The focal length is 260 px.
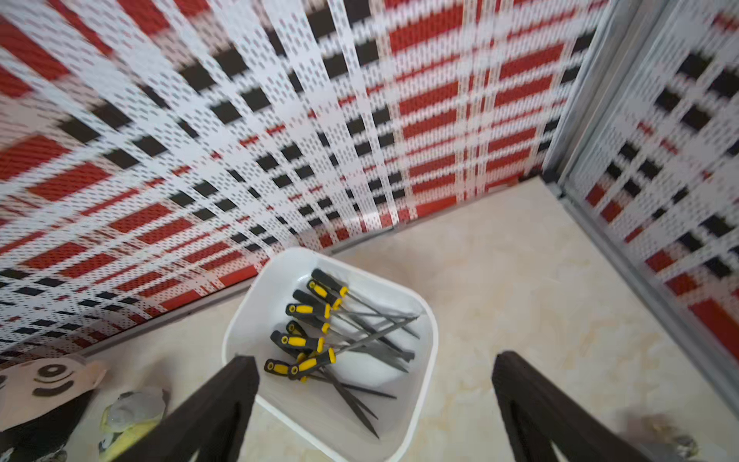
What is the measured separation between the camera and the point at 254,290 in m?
0.349

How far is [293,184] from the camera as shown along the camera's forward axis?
1.116 feet

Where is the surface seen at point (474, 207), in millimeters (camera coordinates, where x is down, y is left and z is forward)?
(-29, -161, 402)

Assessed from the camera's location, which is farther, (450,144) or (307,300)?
(307,300)

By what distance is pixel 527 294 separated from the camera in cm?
32.6

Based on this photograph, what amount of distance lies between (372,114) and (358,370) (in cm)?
29.3

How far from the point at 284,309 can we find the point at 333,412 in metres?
0.150

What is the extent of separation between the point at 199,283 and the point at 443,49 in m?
0.486

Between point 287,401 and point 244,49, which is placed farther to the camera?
point 287,401

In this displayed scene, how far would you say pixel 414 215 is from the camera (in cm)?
43.7

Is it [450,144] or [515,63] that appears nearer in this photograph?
[515,63]

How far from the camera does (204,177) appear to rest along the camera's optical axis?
11.64 inches

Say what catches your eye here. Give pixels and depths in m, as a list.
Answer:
- shallow white plastic storage box (247, 316): 0.347 m

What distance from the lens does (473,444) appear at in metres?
0.270

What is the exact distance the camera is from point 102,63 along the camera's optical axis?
196mm

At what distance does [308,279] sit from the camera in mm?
403

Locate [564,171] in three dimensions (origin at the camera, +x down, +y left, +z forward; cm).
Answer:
(-8.0, -29.5, 39.3)

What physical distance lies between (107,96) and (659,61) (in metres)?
0.512
